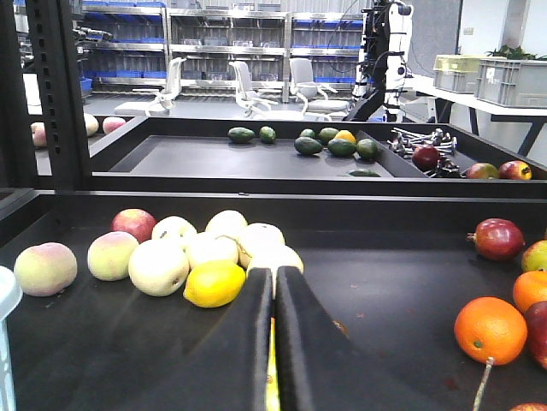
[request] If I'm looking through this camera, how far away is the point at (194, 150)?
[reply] 1416 millimetres.
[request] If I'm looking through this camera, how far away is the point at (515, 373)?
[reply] 506 millimetres.
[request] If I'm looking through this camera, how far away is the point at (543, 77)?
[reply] 2130 millimetres.
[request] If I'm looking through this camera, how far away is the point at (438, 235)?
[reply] 865 millimetres.
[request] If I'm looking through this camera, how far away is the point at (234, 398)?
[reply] 60 millimetres.
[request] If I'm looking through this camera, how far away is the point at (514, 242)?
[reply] 730 millimetres.
